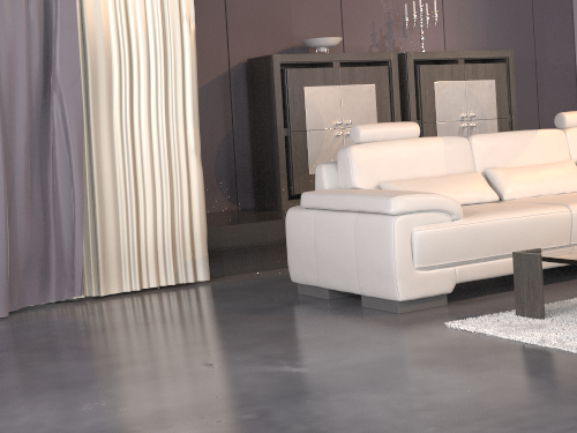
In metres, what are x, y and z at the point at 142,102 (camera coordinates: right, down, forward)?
(-0.81, -0.64, 5.66)

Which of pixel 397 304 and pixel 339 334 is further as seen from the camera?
pixel 397 304

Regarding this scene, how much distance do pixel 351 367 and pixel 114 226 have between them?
232cm

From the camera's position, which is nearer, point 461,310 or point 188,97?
point 461,310

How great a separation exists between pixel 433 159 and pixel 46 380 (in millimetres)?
2570

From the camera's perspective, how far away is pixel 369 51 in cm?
786

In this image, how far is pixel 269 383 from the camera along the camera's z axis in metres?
3.49

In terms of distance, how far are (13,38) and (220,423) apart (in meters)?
2.81

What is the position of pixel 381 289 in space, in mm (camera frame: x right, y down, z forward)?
(419, 326, 4658)

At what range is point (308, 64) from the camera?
7.27 m

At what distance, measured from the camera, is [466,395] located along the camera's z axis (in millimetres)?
3208

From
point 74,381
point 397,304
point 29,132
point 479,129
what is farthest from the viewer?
point 479,129

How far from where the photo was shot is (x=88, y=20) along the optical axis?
5446 mm

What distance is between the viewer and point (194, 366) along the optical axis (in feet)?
12.5

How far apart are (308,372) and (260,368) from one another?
0.64ft

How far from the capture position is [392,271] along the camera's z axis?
15.0 ft

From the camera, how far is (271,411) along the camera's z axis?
124 inches

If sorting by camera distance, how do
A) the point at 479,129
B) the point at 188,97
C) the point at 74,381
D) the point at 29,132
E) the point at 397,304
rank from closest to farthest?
the point at 74,381, the point at 397,304, the point at 29,132, the point at 188,97, the point at 479,129

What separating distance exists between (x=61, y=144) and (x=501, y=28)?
4581 mm

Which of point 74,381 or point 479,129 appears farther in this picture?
point 479,129

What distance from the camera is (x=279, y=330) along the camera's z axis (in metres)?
4.39

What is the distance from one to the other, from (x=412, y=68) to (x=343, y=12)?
0.69m

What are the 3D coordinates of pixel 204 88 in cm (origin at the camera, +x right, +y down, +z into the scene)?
(-59, -90, 713)
